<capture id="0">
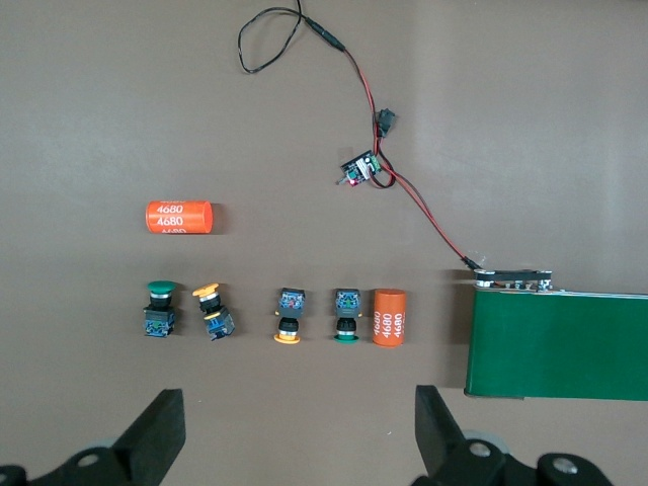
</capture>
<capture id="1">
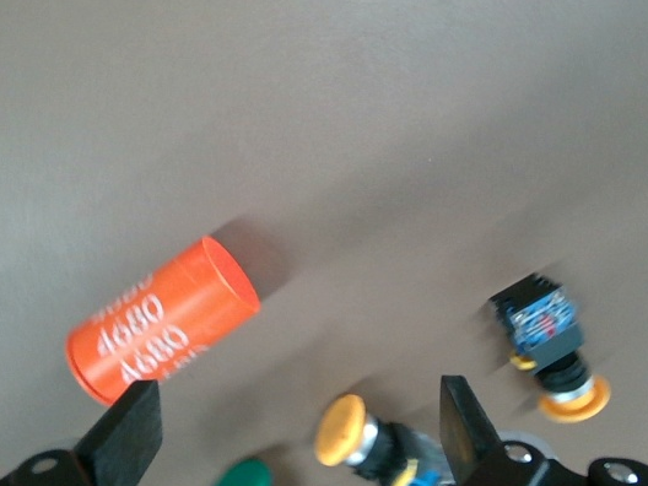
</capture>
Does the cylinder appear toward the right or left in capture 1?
left
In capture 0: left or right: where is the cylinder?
left
